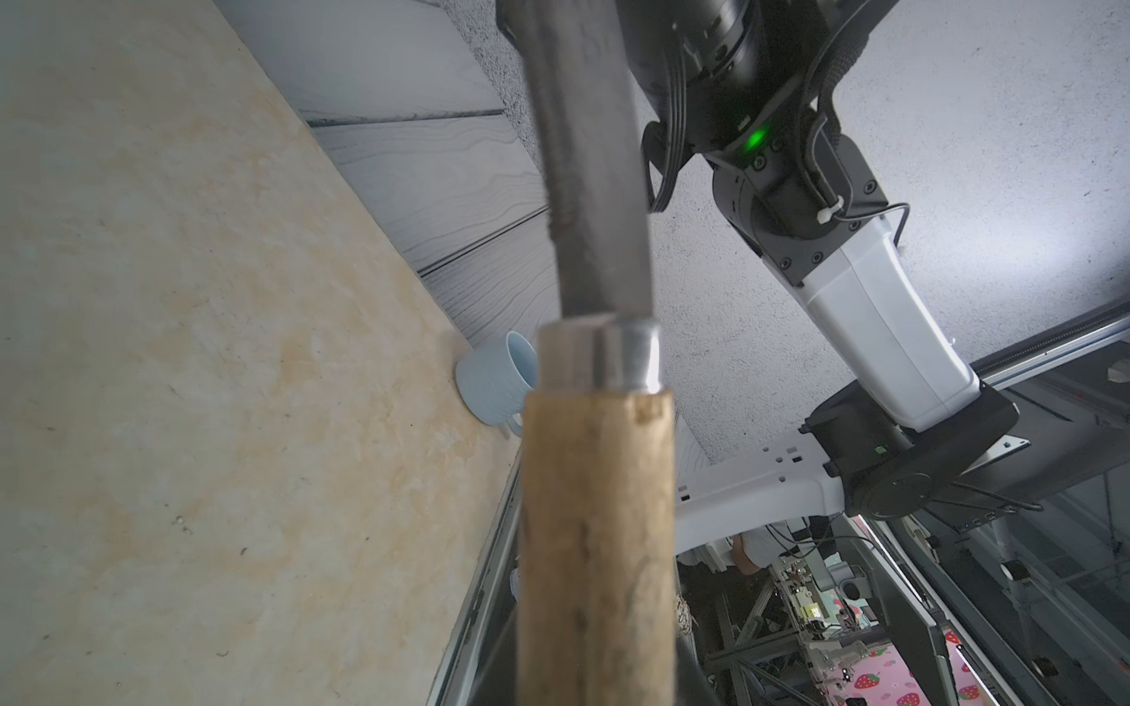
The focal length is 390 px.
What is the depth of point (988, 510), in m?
0.482
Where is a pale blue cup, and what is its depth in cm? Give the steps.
Pixel: (495, 384)
Edges: (482, 422), (509, 331)
Span in pixels = sqrt((509 - 482)**2 + (422 - 331)**2) = 95 px
Actual span ~ 11.7 cm
Depth = focal length * actual span / span in pixels = 390 * 11.7 / 95 = 48.0 cm
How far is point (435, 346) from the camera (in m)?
0.516
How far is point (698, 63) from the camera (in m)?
0.182
